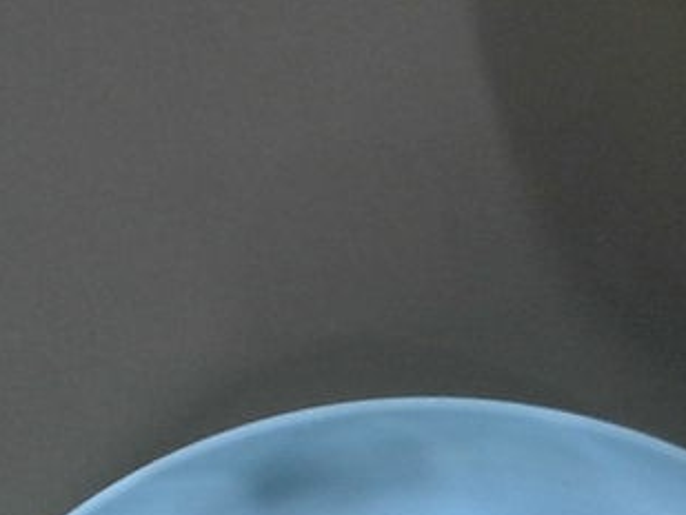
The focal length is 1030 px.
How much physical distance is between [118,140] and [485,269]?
0.217 ft

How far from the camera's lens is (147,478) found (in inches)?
6.09

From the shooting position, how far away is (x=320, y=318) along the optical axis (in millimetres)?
175

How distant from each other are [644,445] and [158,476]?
0.073 meters

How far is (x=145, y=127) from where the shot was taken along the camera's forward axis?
6.91 inches

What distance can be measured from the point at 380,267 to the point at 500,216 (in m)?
0.022

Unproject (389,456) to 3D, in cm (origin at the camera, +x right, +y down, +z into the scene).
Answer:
(0.7, 3.1, 16.2)

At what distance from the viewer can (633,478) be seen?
0.524 feet

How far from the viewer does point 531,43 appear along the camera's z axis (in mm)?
176

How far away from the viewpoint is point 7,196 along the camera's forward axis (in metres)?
0.175

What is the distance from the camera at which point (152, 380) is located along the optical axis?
0.175m

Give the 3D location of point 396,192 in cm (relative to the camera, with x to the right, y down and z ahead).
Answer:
(0.9, -1.1, 17.6)

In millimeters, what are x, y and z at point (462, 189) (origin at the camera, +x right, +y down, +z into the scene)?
(20, -11, 176)

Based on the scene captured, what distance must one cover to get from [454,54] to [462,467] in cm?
6.9

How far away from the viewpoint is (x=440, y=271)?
0.175 metres

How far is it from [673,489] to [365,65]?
84mm

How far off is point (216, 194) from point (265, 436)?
44mm

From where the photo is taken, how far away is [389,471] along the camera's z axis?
16.3 cm
